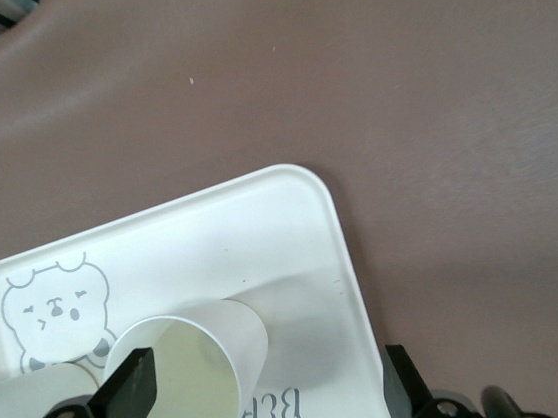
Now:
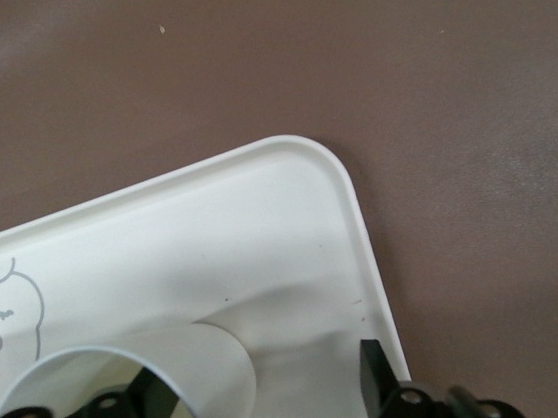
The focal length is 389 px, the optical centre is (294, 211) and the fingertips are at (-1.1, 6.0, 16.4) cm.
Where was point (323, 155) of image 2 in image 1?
[312, 179]
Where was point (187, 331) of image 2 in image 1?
[219, 305]
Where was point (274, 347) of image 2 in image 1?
[280, 314]
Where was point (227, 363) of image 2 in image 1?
[248, 327]
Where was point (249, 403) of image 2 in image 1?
[263, 356]
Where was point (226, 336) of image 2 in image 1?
[245, 308]
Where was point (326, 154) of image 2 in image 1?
[314, 178]
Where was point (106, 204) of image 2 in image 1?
[153, 213]
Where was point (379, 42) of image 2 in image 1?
[351, 94]
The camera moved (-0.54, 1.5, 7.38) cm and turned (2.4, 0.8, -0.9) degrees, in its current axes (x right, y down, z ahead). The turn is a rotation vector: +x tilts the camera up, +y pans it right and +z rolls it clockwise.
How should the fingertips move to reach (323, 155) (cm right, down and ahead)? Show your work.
Same point in image 1: (312, 179)
Lens distortion: small
Corrected for the turn = (312, 179) rotated by (-2.4, -0.8, 0.9) degrees = (307, 196)
Shift in y = 196 - 155 = 41 px
Pixels from centre = 196 - 211 = -15 px
Depth = (focal length * move down - pixels from centre * move ahead) / shift = (389 * 1.5 - (-15) * 7.38) / 41 = (583.5 - (-110.7)) / 41 = 694.2 / 41 = 16.9 cm
Right of the camera = (x - centre x) * depth / focal length = (323 - 294) * 16.9 / 389 = 1.3 cm
Down from the camera = (y - centre y) * depth / focal length = (155 - 211) * 16.9 / 389 = -2.4 cm
Offset = (right, down, depth) - fingertips = (1.3, -2.4, 16.9) - (-1.1, 6.0, 16.4) = (2.4, -8.4, 0.5) cm
Between the fingers? no
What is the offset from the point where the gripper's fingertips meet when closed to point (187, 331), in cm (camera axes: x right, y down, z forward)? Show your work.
Same point in image 1: (219, 305)
Lens distortion: small
Corrected for the turn = (219, 305) rotated by (-2.4, -0.8, 0.9) degrees = (211, 321)
Shift in x = 211 - 187 = 24 px
Pixels from centre = 211 - 294 = -83 px
Depth = (focal length * move right - pixels from centre * move ahead) / shift = (389 * (-0.54) - (-83) * 7.38) / 24 = (-210.06 - (-612.54)) / 24 = 402.48 / 24 = 16.8 cm
Right of the camera = (x - centre x) * depth / focal length = (187 - 294) * 16.8 / 389 = -4.6 cm
Down from the camera = (y - centre y) * depth / focal length = (331 - 211) * 16.8 / 389 = 5.2 cm
Offset = (right, down, depth) - fingertips = (-4.6, 5.2, 16.8) - (-1.1, 6.0, 16.4) = (-3.5, -0.8, 0.4) cm
Between the fingers? maybe
